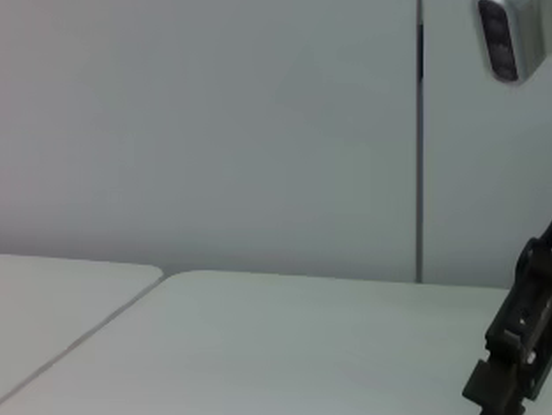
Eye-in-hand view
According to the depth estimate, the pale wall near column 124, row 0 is 89 cm from the camera.
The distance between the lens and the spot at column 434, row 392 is 65 cm.
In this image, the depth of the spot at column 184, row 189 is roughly 92 cm.
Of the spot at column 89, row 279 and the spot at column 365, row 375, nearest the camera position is the spot at column 365, row 375.
